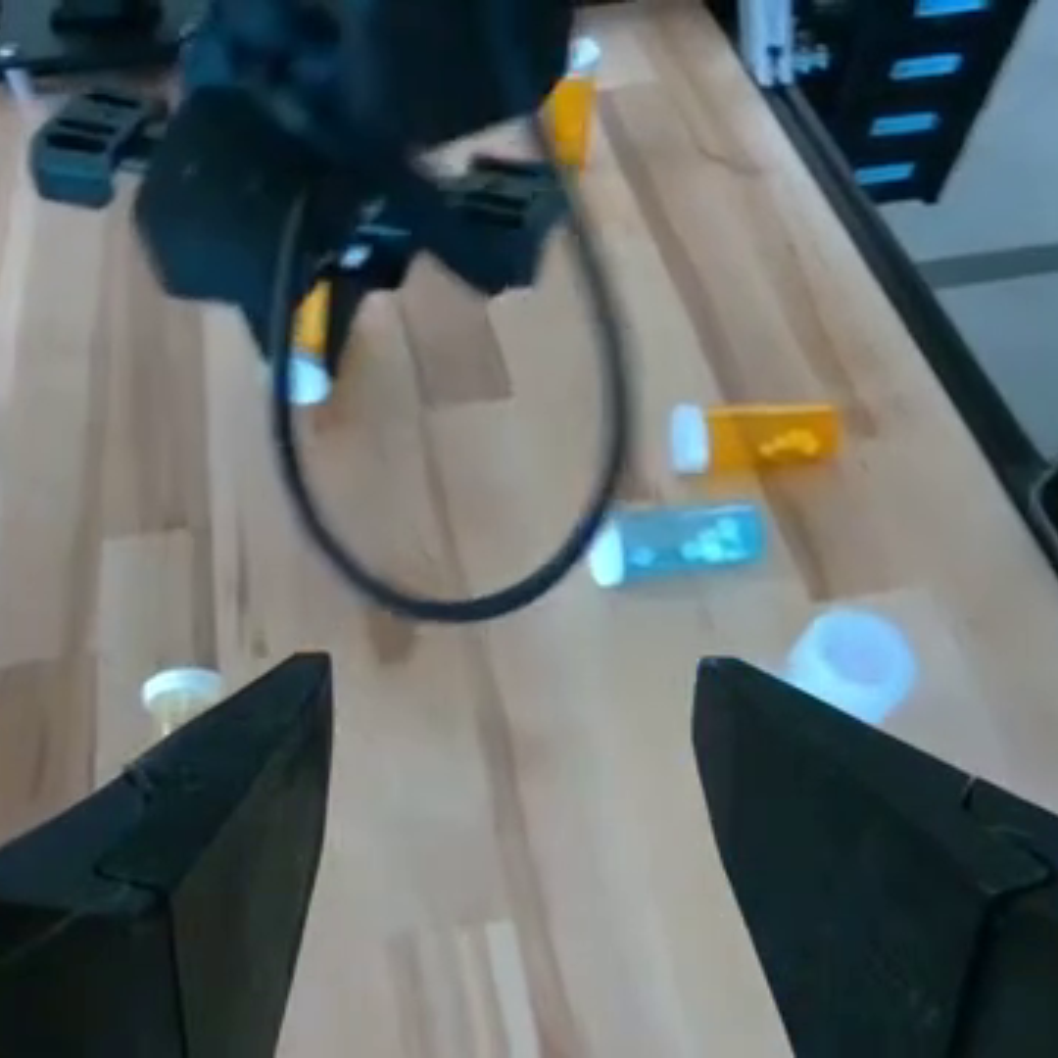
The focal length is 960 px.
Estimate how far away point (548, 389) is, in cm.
41.2
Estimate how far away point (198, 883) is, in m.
0.060
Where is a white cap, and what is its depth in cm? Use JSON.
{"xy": [853, 665], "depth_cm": 26.9}
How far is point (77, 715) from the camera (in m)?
0.336
